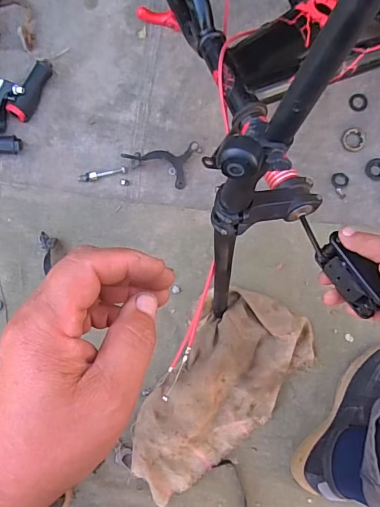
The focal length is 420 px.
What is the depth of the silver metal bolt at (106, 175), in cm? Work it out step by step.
Endpoints: (78, 178), (127, 171)
Actual size ≈ 8.3 cm
Apparent size = √((127 - 78)² + (178 - 171)²) = 49 px
Distance from the camera = focal length · actual size / apparent size = 420 · 8.3 / 49 = 71.1 cm
